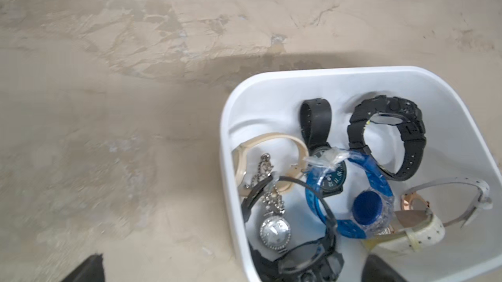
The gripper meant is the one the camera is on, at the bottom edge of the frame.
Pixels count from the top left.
the chunky black watch at column 382, row 110 distance (gripper tips) ... 0.219 m
the cream-strapped watch at column 240, row 152 separation from fingertips ... 0.120 m
L/R offset from the jaws to the storage box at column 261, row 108 ... 0.025 m right
the storage box depth ... 0.249 m
